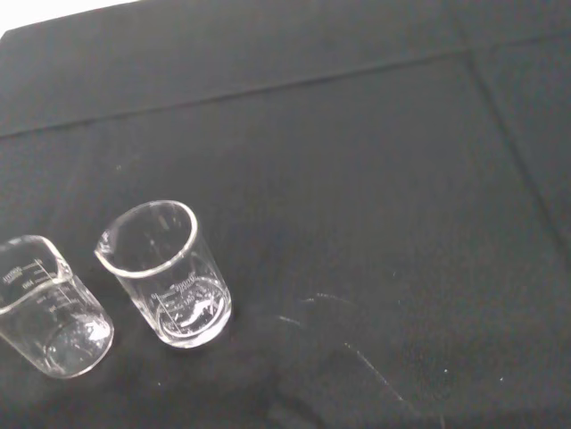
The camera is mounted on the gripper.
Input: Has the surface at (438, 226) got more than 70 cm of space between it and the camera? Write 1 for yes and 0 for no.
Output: 0
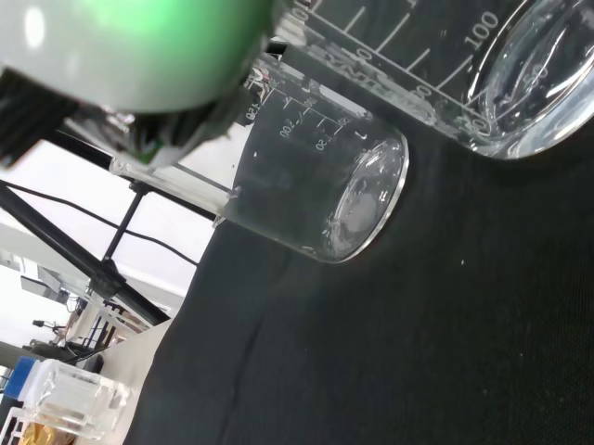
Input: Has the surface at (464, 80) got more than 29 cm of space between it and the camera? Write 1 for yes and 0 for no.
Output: 0
